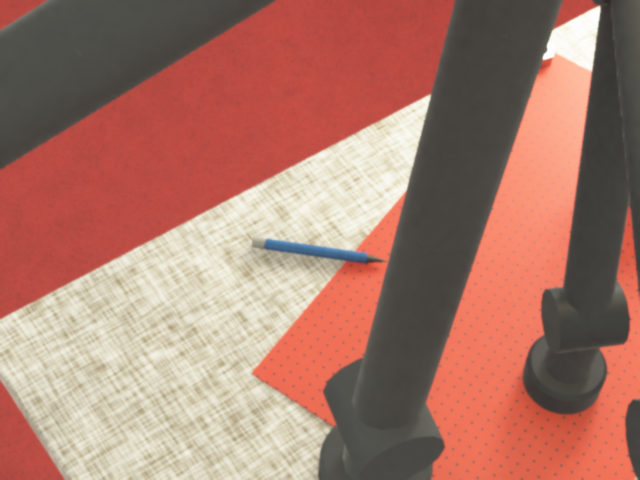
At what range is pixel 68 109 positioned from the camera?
72.3 centimetres

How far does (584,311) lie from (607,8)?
0.30 meters

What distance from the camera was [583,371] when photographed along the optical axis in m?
1.34

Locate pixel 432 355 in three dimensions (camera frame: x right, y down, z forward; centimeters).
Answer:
(8.7, 8.9, 110.8)

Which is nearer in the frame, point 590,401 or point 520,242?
point 590,401

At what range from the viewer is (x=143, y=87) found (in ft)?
9.26

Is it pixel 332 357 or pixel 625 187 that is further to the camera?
pixel 332 357

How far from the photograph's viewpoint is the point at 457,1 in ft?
2.75

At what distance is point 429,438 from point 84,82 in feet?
1.91

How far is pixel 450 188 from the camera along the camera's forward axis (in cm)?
93.6

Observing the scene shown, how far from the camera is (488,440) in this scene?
53.56 inches

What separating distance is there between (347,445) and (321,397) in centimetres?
16.2

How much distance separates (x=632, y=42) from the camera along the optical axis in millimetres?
1028

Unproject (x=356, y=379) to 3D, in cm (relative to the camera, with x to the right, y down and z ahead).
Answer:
(3.1, 11.9, 122.1)

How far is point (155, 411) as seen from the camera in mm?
1366

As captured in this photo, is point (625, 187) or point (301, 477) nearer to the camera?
point (625, 187)

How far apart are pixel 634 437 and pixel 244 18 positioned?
408mm
